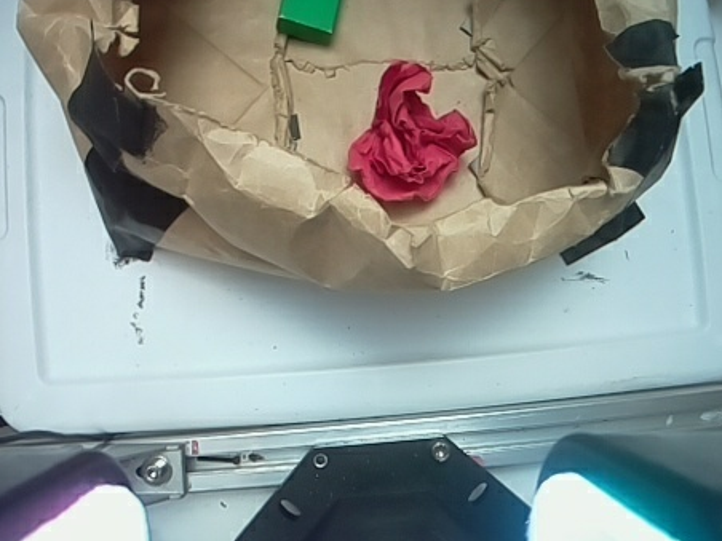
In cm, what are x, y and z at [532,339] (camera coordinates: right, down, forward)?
(9.0, 3.6, 28.0)

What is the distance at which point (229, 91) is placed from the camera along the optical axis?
281mm

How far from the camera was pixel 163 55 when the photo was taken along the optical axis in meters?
0.28

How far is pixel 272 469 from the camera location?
0.26 metres

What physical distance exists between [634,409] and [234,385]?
212 millimetres

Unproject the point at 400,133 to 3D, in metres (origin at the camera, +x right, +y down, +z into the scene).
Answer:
(0.019, -0.065, 0.255)

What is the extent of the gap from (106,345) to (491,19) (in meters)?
0.27

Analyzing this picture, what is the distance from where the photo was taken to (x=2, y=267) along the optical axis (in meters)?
0.27

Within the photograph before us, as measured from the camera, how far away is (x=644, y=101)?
176mm

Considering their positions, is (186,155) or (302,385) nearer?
(186,155)

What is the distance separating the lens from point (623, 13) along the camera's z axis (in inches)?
7.65

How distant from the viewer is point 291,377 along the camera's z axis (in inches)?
10.64

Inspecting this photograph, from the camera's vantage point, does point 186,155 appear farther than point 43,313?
No

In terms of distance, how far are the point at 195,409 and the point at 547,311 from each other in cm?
19.1

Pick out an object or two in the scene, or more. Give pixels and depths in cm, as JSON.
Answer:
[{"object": "red paper", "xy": [411, 134], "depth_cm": 25.6}]

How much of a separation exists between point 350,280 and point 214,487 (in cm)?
15.2

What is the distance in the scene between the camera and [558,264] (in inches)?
11.19
